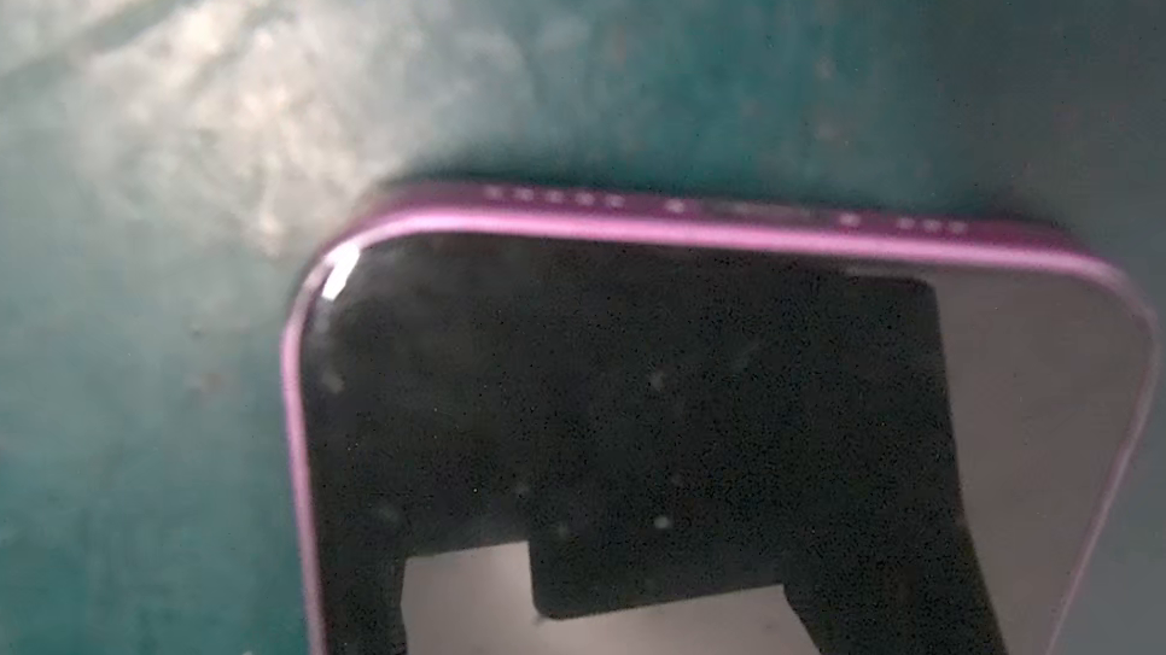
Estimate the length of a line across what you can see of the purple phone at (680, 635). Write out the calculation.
Real size ≈ 7.4 cm
Edge pixels: (310, 635), (1054, 635)
Size in the image = 1054 − 310 = 744 px
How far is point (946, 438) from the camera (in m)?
0.07
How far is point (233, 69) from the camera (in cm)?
5.8
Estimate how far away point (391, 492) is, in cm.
7.0
